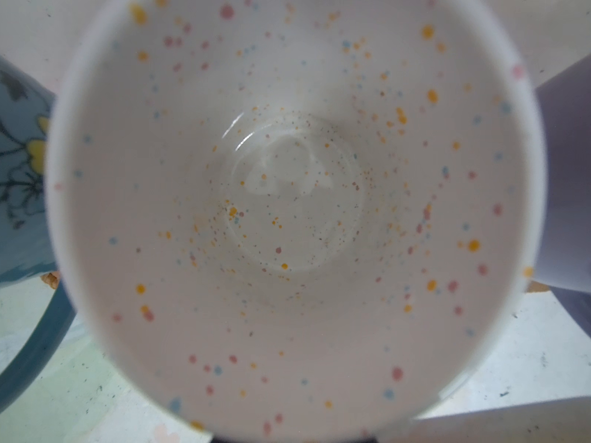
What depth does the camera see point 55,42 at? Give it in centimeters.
17 cm
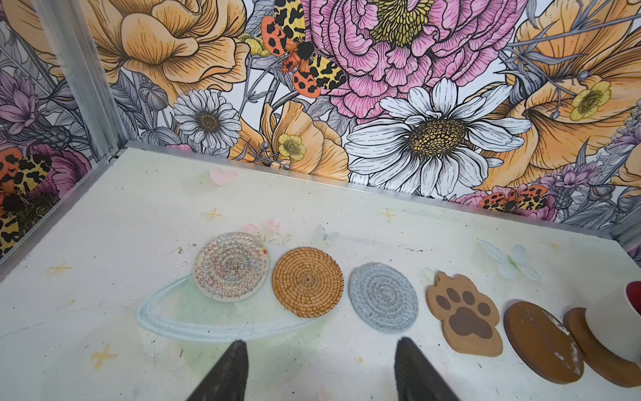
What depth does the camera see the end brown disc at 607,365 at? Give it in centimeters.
39 cm
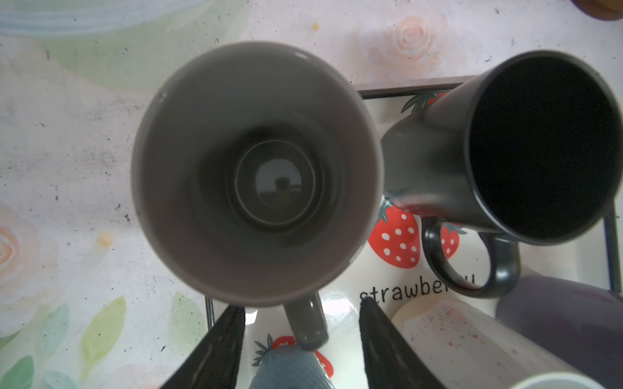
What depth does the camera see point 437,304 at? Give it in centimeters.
16 cm
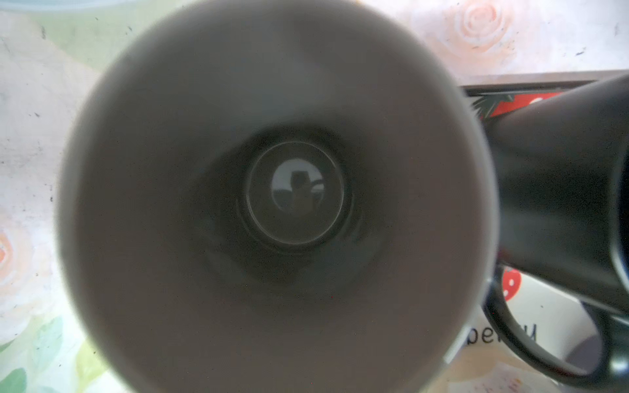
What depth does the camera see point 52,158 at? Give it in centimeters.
15 cm
